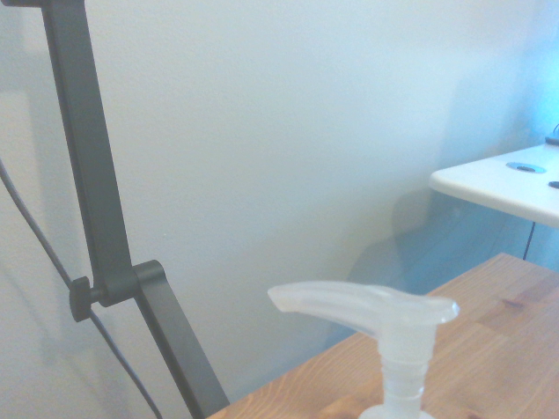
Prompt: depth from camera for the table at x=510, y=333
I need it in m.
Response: 0.570

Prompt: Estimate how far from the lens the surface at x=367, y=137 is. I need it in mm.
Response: 1206

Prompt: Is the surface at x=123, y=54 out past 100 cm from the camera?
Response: No.

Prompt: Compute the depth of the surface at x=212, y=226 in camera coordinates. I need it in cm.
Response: 98.5

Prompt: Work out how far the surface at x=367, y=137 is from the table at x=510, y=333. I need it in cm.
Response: 70.1

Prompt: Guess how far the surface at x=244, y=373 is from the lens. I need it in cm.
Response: 121.8

